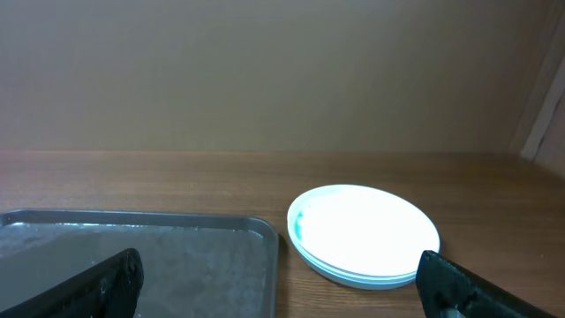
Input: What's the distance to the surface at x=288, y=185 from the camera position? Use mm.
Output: 503 millimetres from the camera.
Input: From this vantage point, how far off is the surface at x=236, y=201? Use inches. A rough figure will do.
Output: The camera is 18 inches from the surface at x=236, y=201.
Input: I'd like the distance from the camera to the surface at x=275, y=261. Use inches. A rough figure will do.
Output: The depth is 13 inches.
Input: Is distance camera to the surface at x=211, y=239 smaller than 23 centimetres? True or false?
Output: false
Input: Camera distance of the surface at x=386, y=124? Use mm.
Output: Somewhere near 600 millimetres.
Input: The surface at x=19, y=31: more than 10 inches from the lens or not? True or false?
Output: true
